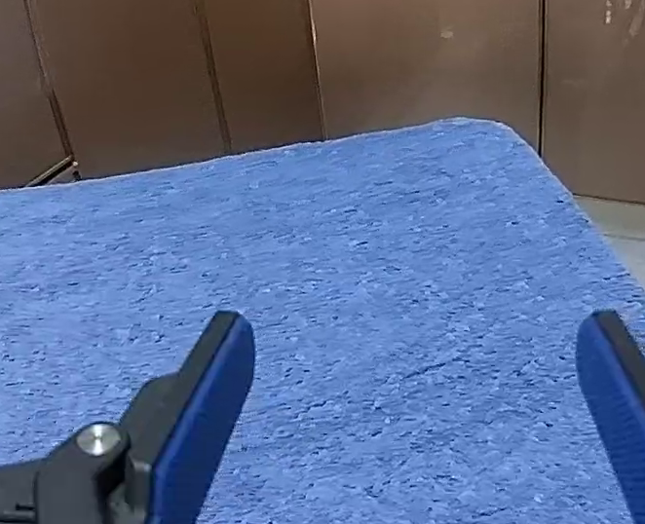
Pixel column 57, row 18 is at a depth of 60.5 centimetres.
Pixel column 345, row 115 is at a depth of 116.8 centimetres.
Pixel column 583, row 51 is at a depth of 86.4 centimetres.
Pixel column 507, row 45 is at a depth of 92.2 centimetres.
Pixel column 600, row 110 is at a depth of 91.1 centimetres.
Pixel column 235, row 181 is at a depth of 48.5 centimetres.
